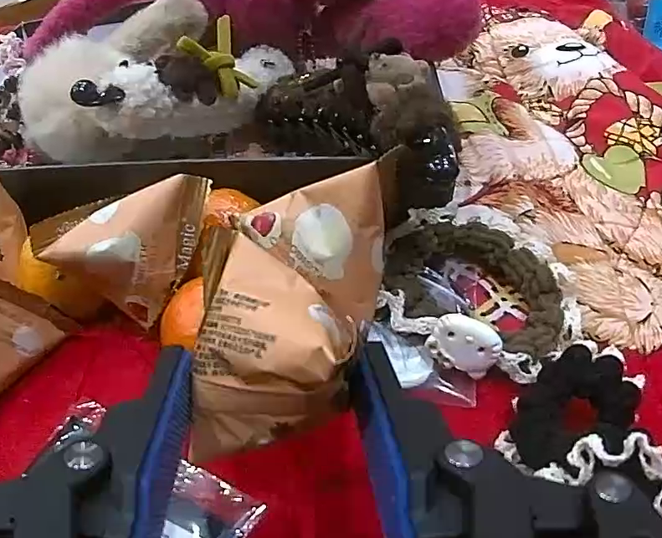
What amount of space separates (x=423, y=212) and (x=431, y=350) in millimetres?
54

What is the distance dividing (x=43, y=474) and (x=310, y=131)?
17.1 centimetres

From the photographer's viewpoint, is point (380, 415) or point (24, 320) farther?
point (24, 320)

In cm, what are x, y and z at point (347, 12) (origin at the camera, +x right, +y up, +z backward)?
(1.1, 12.9, -23.9)

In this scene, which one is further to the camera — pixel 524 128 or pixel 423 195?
pixel 524 128

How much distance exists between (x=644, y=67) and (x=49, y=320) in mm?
356

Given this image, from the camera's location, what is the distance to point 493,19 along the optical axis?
1.056ft

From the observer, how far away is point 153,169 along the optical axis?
18.3 centimetres

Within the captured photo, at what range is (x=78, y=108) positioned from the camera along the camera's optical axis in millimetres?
182

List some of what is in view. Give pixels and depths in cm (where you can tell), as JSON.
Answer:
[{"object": "dark tray", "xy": [138, 173]}, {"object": "orange", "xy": [183, 316], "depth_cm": 15.0}, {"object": "black crochet scrunchie", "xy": [580, 407], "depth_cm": 14.1}]

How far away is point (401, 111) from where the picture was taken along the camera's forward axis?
6.14 inches

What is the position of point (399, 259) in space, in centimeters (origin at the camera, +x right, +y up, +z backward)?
(2.4, 0.3, -17.8)

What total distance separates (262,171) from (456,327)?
86 mm

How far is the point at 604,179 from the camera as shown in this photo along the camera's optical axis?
0.742 feet

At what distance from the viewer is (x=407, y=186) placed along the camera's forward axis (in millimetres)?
163

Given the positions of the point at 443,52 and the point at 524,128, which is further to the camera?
the point at 524,128

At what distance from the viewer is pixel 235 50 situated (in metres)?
0.253

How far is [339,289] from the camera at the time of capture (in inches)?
6.06
